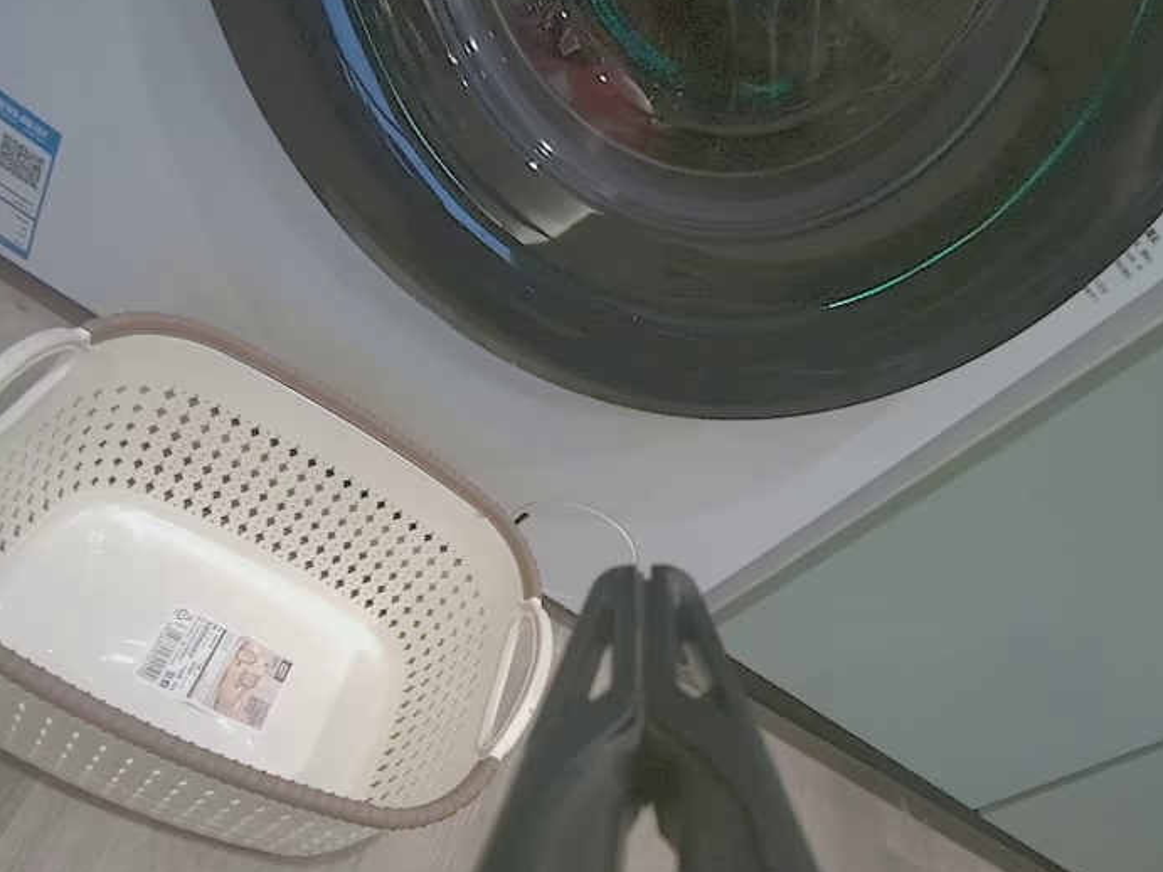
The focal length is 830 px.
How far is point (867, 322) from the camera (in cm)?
45.7
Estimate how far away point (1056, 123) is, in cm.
38.5
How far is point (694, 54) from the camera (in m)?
0.430
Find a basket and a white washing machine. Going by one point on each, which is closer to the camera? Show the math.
Basket: pixel (234, 627), depth ≈ 53.9 cm
White washing machine: pixel (682, 189), depth ≈ 46.2 cm
Comparison: 46.2 < 53.9
Closer to the camera: white washing machine
